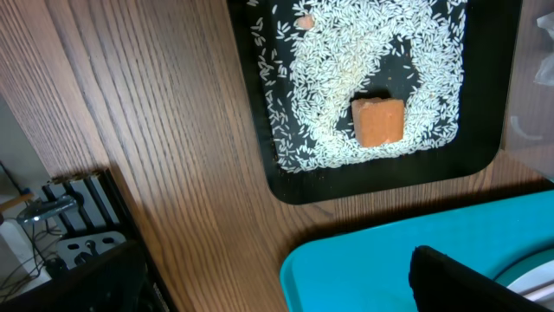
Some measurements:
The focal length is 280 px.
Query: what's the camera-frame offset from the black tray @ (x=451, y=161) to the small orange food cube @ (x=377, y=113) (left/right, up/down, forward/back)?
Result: 8.4 centimeters left; 3.8 centimeters up; 4.1 centimeters back
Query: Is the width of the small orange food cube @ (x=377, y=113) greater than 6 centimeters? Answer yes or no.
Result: no
